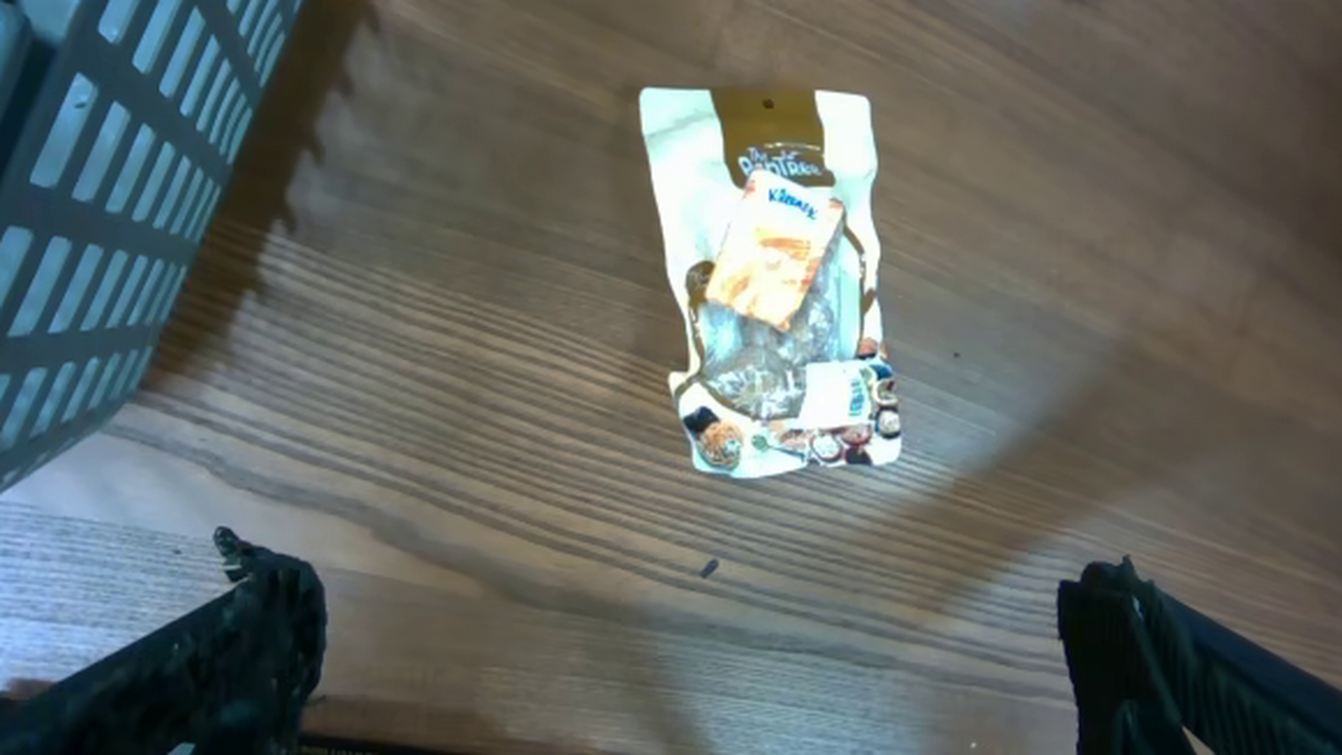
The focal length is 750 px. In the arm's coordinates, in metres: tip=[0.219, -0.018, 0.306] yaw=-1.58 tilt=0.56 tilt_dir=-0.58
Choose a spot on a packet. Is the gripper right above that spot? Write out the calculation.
Packet: at (758, 153)
Going straight down, the gripper lands at: (500, 405)
Gap right in the image ≈ 0.138 m
Gap up in the image ≈ 0.142 m
Image right, in the arm's axes = (cos(yaw), sin(yaw)) = (cos(-1.58), sin(-1.58)) = (-0.009, -1.000)
Image up, in the arm's axes = (-sin(yaw), cos(yaw)) = (1.000, -0.009)
Move = gap right × image right + gap up × image up = 0.138 × (-0.009, -1.000) + 0.142 × (1.000, -0.009) = (0.141, -0.139) m
Target = tip + move = (0.219, -0.018) + (0.141, -0.139) = (0.360, -0.157) m
Length of the move = √(0.141² + (-0.139)²) = 0.198 m
Lined up (within 0.02 m)? 0.198 ≥ 0.02, so no
